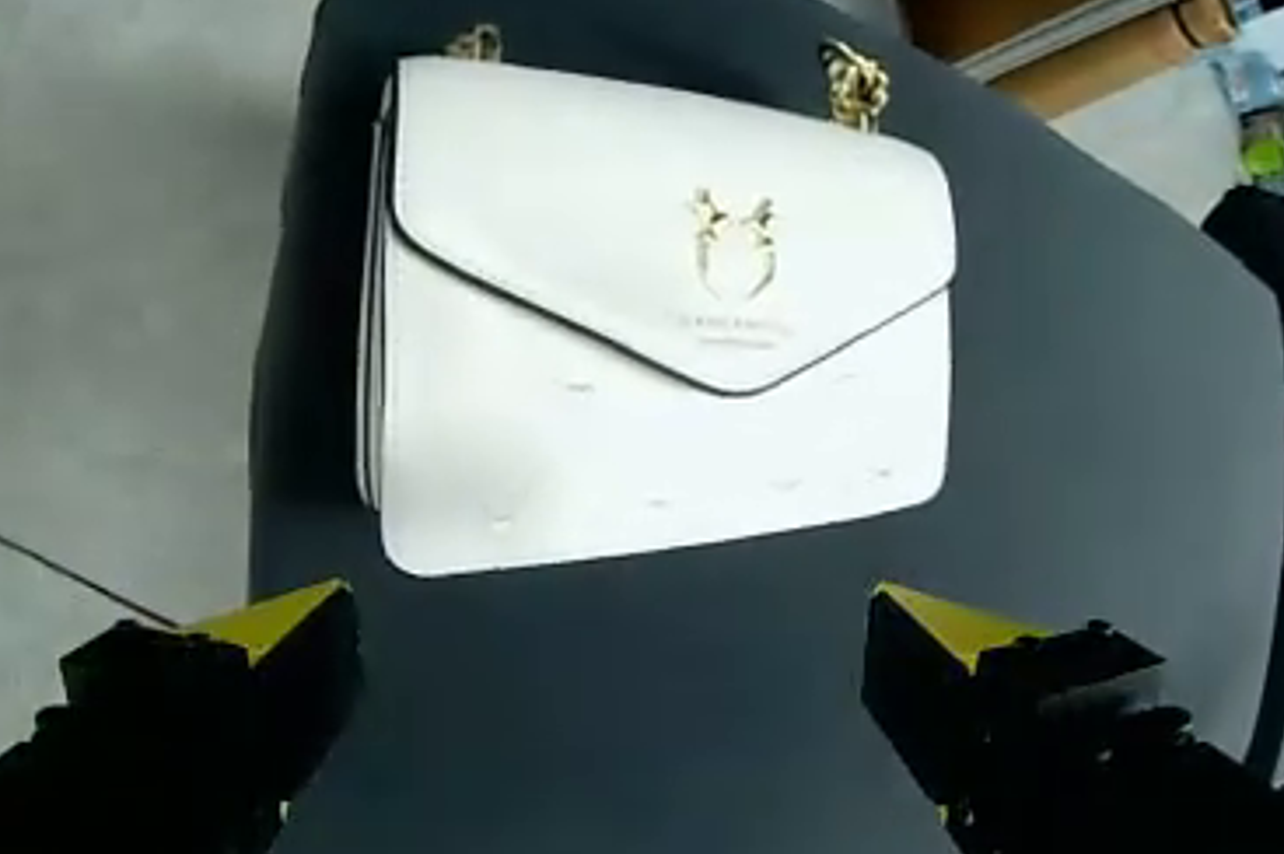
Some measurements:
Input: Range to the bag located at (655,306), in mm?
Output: 195
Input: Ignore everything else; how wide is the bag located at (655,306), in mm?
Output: 130
